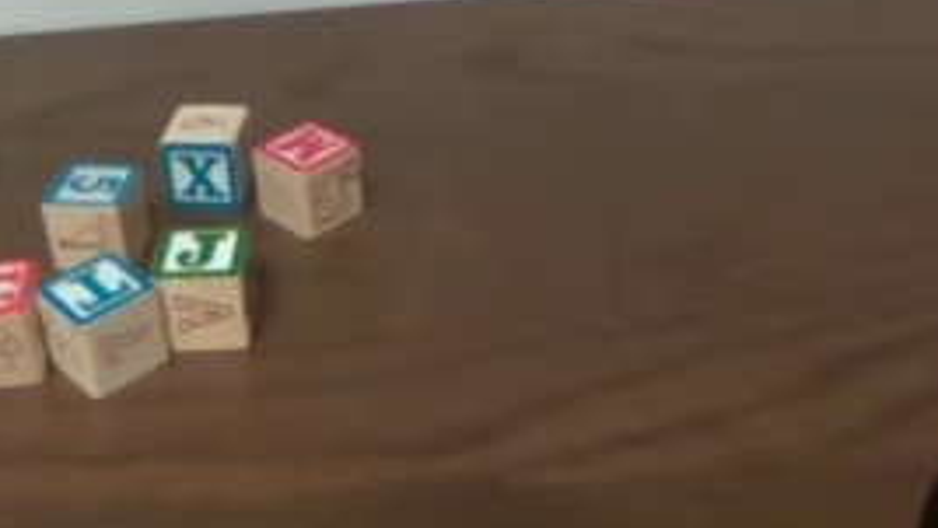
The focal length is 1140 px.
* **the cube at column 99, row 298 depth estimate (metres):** 0.356
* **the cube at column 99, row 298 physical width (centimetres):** 3.6
